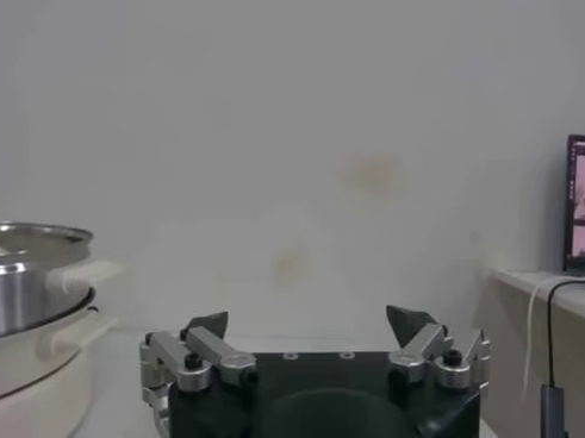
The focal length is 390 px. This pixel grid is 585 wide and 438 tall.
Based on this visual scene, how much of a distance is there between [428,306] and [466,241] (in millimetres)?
146

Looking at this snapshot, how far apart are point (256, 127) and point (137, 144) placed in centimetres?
22.7

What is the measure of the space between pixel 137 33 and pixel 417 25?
1.691 feet

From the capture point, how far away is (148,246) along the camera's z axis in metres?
0.742

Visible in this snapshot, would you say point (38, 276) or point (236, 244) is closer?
point (38, 276)

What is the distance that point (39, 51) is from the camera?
0.727 metres

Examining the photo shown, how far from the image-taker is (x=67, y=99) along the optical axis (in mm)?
732

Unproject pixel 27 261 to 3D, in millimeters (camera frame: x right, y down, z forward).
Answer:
(-245, 39, 359)

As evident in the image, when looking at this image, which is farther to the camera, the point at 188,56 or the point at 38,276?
the point at 188,56

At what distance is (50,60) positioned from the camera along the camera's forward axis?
0.728 meters

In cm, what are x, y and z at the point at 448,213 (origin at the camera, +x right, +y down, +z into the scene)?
(29.8, -1.0, 74.8)

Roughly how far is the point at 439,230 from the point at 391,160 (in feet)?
0.535

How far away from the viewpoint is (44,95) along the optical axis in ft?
2.403

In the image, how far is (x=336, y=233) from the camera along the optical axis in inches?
29.30

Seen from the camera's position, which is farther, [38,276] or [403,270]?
[403,270]

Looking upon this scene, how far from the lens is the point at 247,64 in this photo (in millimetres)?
722

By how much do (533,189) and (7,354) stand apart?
33.28 inches

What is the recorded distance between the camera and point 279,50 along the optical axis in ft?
2.365

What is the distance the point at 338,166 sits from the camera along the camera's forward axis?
0.735 metres

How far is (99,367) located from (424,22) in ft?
2.663

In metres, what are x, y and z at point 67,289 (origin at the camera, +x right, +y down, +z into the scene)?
(-0.210, 0.066, 0.362)
